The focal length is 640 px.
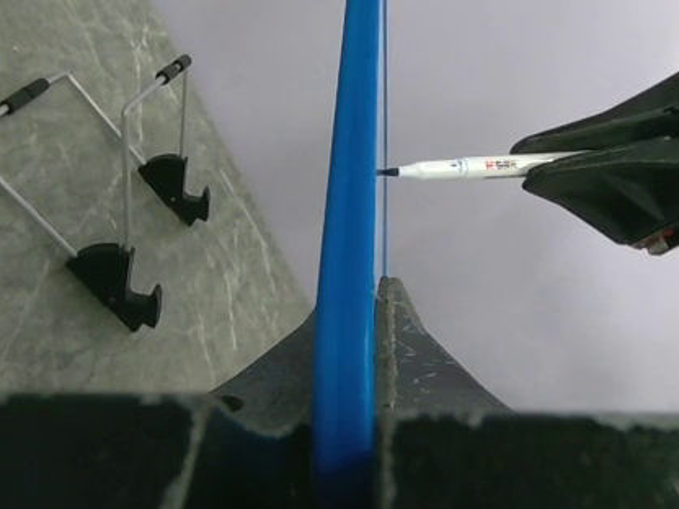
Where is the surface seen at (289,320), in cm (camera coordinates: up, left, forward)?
(-7.2, 5.3, 71.7)

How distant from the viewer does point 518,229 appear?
28.97 inches

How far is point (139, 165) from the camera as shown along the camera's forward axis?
58.9 cm

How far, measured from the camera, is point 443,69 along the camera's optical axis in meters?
0.722

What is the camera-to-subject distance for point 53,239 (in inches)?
17.97

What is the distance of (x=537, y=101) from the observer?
0.703m

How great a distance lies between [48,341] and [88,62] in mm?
290

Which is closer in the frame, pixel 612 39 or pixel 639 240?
pixel 639 240

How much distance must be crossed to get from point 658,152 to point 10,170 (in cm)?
40.5

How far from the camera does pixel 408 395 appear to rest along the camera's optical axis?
0.081m

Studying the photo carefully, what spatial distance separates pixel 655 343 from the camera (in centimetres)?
72.3

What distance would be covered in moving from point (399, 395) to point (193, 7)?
0.791 m

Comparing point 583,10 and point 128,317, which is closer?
point 128,317

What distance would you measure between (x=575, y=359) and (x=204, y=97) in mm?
544

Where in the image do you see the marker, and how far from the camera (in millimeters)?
[469, 165], 260 millimeters

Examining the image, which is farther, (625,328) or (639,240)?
(625,328)

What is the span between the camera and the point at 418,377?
87 mm

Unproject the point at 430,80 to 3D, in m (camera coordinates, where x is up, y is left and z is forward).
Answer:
(0.203, -0.106, 0.728)
